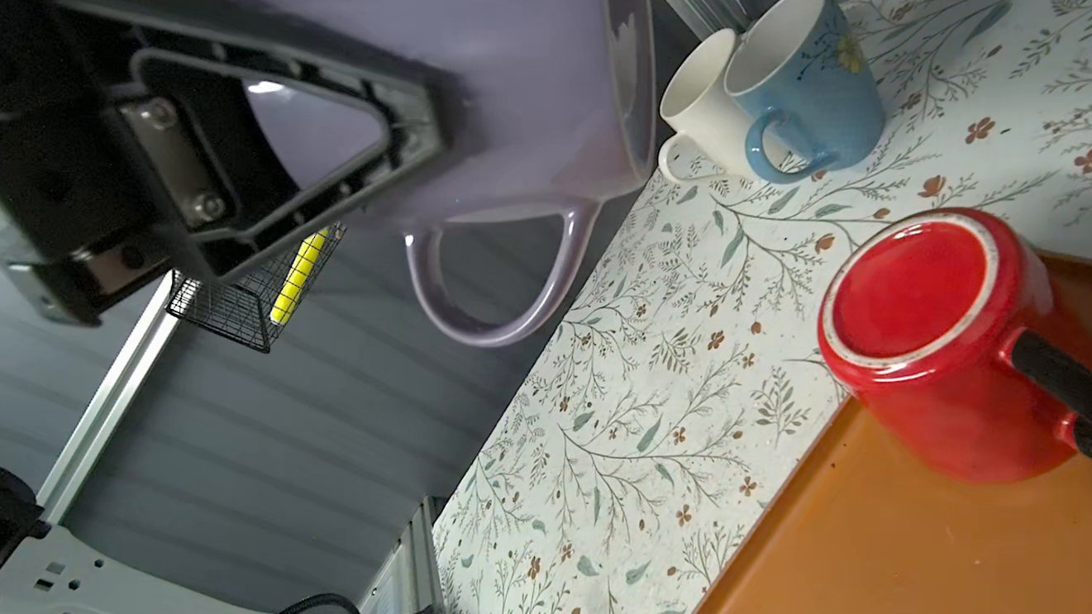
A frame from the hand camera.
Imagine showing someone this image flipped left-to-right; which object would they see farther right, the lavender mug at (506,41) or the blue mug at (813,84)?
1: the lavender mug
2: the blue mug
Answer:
1
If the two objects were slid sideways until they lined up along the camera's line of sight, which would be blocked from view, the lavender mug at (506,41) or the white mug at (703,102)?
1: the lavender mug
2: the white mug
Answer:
2
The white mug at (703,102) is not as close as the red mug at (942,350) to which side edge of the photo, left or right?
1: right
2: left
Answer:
1
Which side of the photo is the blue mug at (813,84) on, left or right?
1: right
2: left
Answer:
1
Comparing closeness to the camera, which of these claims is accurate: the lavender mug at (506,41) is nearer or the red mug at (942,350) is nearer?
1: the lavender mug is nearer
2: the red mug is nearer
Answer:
1
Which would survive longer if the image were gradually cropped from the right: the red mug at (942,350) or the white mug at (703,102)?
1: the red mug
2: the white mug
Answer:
2
